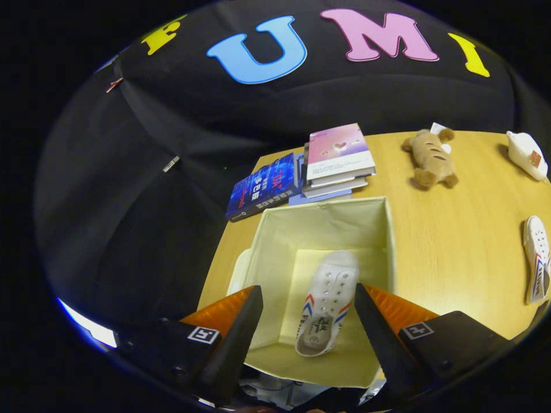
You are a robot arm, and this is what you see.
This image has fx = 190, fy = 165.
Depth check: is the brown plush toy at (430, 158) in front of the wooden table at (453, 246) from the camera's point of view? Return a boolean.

False

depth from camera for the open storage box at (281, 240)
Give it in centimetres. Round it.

34

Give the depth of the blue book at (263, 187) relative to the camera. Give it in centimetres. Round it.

56

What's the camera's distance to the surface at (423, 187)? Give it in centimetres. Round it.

35

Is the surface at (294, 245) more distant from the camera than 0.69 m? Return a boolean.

False

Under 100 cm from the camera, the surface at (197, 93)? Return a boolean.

True

